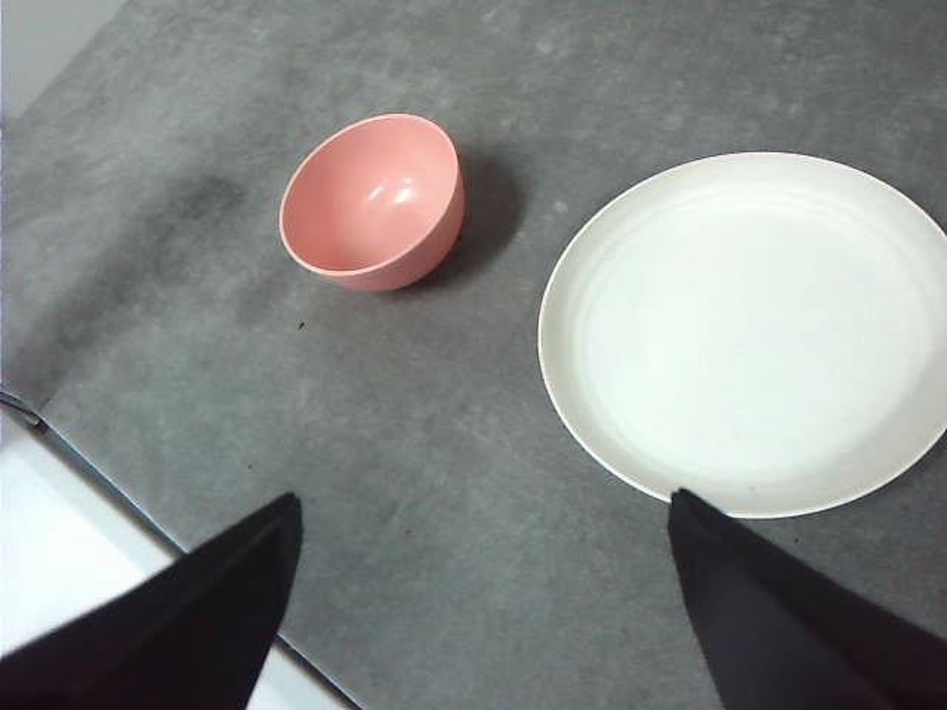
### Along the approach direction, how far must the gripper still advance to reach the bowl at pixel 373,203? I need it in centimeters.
It's 36.2 cm.

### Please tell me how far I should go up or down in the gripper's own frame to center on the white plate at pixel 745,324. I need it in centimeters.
Shift 4.0 cm down.

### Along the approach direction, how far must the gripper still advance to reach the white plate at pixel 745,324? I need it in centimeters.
It's 22.6 cm.

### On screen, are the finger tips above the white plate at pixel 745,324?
No.

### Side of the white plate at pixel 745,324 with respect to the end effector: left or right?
I'd say right.

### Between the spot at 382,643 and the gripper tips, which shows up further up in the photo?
The gripper tips are further up in the photo.

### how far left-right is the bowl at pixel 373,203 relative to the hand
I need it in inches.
Probably 3.0 in to the left.

